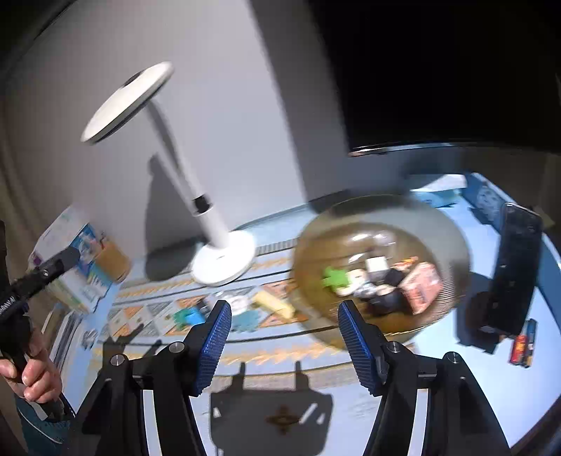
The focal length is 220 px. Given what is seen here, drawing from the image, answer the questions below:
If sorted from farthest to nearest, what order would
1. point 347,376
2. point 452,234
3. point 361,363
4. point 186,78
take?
point 186,78
point 452,234
point 347,376
point 361,363

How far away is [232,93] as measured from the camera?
33.2 cm

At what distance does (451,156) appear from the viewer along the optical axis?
39.6 cm

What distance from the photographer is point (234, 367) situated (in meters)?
0.283

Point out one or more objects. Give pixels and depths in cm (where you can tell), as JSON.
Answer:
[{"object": "round glass bowl", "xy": [448, 238]}, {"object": "pink box", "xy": [424, 286], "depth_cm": 23.9}, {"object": "yellow stick", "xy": [273, 303], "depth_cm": 34.2}, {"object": "stand", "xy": [515, 273]}, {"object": "white desk lamp", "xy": [224, 259], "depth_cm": 45.1}, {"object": "orange cup", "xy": [112, 261], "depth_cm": 52.3}]

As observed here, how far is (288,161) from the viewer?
43.5 centimetres

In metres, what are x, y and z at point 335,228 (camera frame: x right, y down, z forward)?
(0.098, -0.036, 0.387)

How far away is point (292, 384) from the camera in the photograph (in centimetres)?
24.4

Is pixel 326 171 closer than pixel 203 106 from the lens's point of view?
No

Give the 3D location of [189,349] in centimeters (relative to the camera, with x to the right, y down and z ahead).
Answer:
(-3.7, 4.1, 7.5)

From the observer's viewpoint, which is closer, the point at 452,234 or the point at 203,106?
the point at 452,234

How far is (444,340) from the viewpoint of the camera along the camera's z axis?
0.708 ft

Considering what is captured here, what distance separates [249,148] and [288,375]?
1.364ft

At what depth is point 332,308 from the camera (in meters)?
0.287

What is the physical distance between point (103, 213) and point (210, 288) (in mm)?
442

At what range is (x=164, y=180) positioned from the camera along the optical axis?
446 millimetres

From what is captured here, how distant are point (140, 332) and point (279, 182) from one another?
0.463 meters

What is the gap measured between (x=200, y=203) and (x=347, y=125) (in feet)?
1.031
